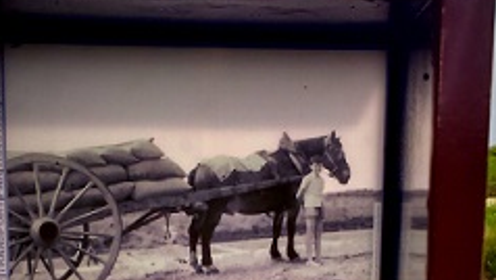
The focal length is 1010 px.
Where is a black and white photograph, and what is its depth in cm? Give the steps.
Position in the image: (192, 168)
Opposite edges: (5, 168), (426, 168)
Size in the image = 426 - 5 = 421 px
Physical size ~ 29.0 cm
Distance from the camera = focal length * physical size / size in the image = 1010 * 29.0 / 421 = 69.6 cm
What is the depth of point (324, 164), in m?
0.69
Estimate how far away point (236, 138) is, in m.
0.70
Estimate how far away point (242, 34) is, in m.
0.69
